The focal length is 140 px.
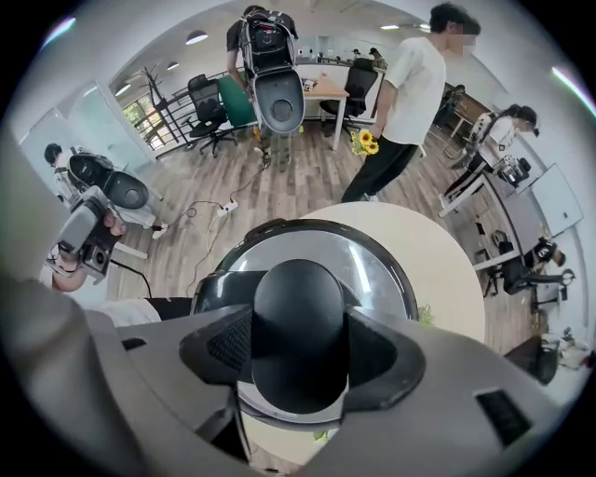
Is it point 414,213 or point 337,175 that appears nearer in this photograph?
point 414,213

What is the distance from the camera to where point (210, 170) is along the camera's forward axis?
1683 millimetres

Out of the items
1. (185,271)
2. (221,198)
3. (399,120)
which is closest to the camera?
(399,120)

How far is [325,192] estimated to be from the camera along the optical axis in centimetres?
142.4

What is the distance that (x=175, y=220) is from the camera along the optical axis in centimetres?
137.1

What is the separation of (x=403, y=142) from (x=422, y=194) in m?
1.198

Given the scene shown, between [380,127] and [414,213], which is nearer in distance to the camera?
[414,213]

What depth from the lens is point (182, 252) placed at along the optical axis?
1.203m

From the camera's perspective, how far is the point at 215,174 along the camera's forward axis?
1629mm

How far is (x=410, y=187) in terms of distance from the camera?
4.718ft

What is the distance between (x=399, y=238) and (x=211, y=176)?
2102 mm

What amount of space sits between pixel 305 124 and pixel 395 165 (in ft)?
6.502

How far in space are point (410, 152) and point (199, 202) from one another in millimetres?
2092

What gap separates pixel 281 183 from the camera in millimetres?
1497

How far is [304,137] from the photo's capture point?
1.897 metres

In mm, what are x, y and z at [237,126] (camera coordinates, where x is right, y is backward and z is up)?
(-1143, -2070, 2045)

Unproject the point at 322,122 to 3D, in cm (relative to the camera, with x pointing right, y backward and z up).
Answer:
(40.8, -208.8, 205.0)
